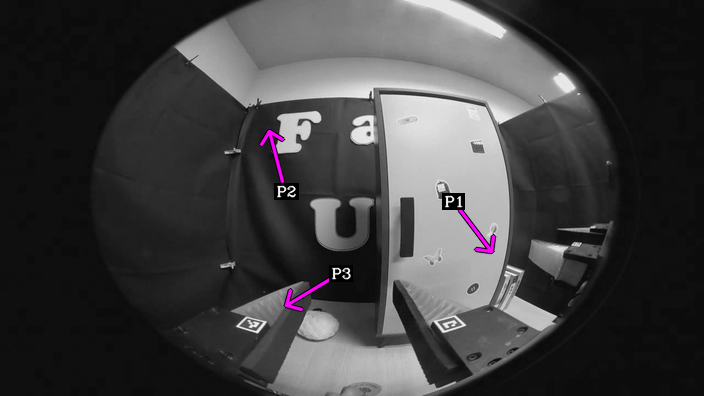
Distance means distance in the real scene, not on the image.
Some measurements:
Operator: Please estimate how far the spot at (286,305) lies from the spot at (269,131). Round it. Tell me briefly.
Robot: They're about 109 cm apart.
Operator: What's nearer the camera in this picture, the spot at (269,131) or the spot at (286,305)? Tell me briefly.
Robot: Closer: the spot at (286,305)
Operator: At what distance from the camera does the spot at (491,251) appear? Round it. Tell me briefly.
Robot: That's 36 cm.
